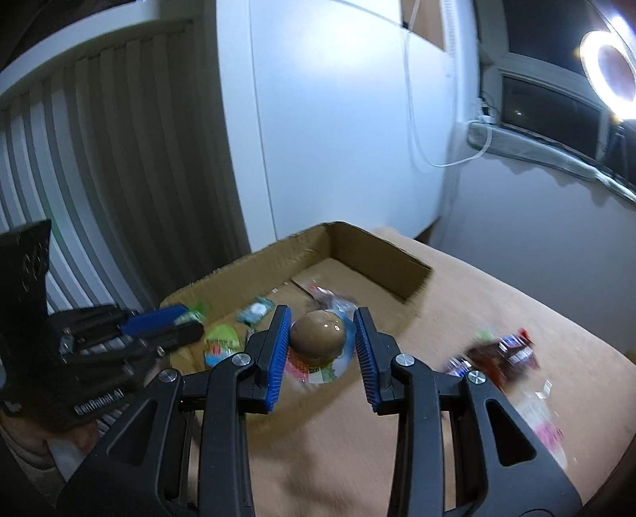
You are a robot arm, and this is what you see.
How far away does the spot at column 156, row 317 sit from the point where this was shot (m)? Leave out the unit.
0.154
What's the distance to the spot at column 139, row 388 from the camera position (m)? Leave out the unit.
0.092
I need the actual distance from the spot at column 139, row 388 to the spot at column 156, row 317, not the on-screen one. Report lengths in m. Leave out the unit.
0.072
In this photo, does the spot at column 140, row 335 lie less than 0.2 m from the point the shot was taken from?
yes
